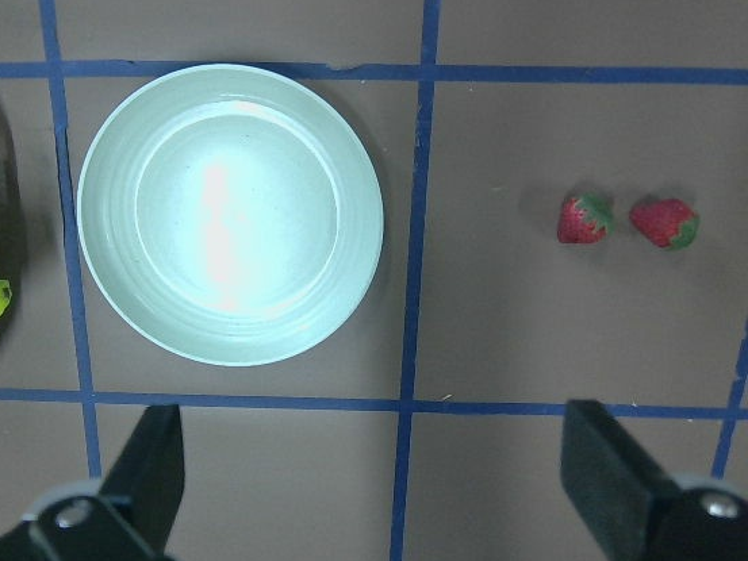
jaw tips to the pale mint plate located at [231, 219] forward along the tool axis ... 0.271 m
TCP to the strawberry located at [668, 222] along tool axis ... 0.245 m
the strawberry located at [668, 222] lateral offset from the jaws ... 0.196 m to the right
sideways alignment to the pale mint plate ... 0.081 m to the left
